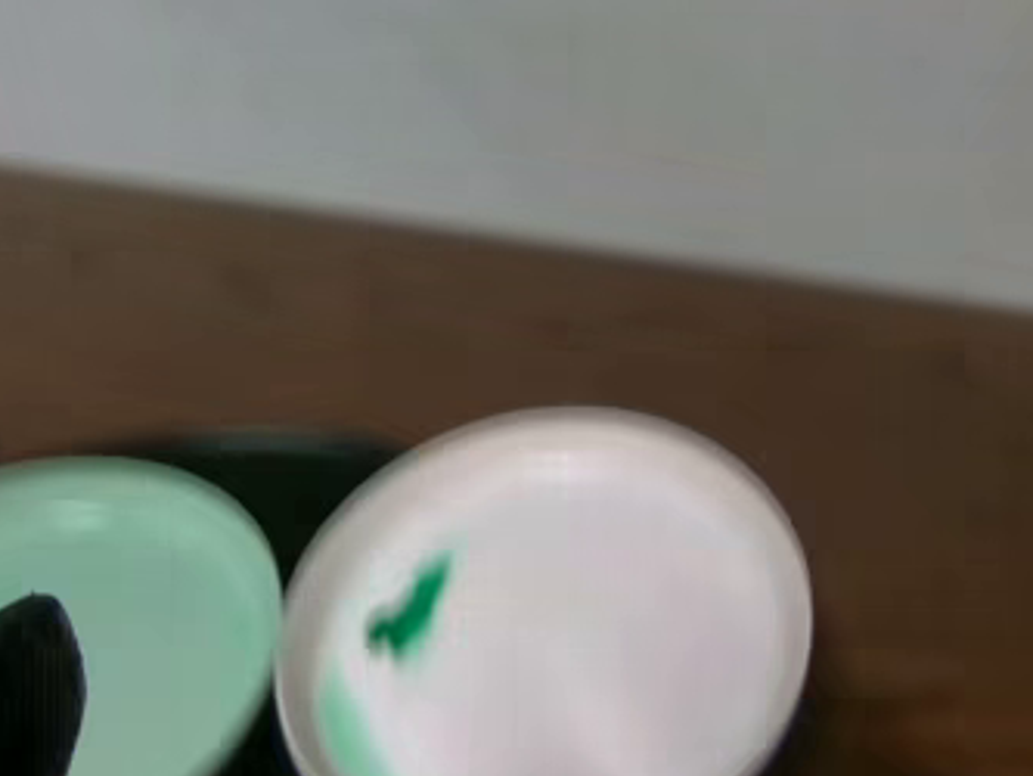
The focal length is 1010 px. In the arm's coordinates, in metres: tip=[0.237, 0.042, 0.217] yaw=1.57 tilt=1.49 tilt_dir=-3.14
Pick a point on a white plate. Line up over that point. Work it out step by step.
White plate: at (553, 625)
Where the gripper would land: below the picture
Gap right in the picture ≈ -0.001 m
Gap up in the picture ≈ 0.200 m
Picture right, in the arm's axes = (cos(yaw), sin(yaw)) = (cos(1.57), sin(1.57)) = (0.001, 1.000)
Picture up, in the arm's axes = (-sin(yaw), cos(yaw)) = (-1.000, 0.001)
Move = gap right × picture right + gap up × picture up = -0.001 × (0.001, 1.000) + 0.200 × (-1.000, 0.001) = (-0.200, -0.001) m
Target = tip + move = (0.237, 0.042) + (-0.200, -0.001) = (0.037, 0.041) m
Length of the move = √((-0.200)² + (-0.001)²) = 0.200 m
Already lined up (within 0.02 m)? 0.200 ≥ 0.02, so no
